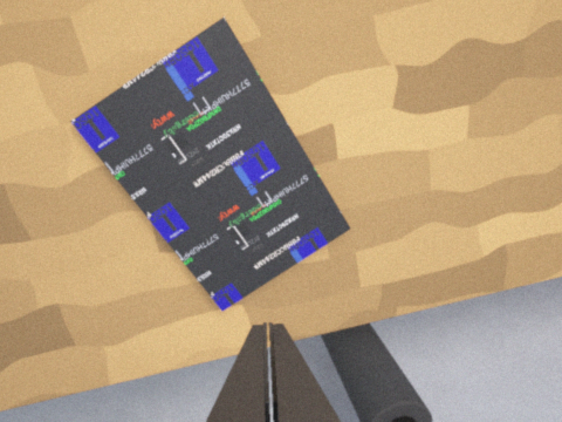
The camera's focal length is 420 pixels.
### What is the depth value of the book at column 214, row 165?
41.4 cm

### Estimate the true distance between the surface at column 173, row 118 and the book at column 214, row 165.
5.9 cm

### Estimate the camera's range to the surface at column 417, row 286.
51.2 cm

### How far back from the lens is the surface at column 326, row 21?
40.1 cm

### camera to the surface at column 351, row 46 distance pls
41.2 cm

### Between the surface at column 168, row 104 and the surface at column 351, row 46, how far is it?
18.8 cm

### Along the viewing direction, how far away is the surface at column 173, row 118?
39.3 cm

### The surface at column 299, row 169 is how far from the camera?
43.0 cm

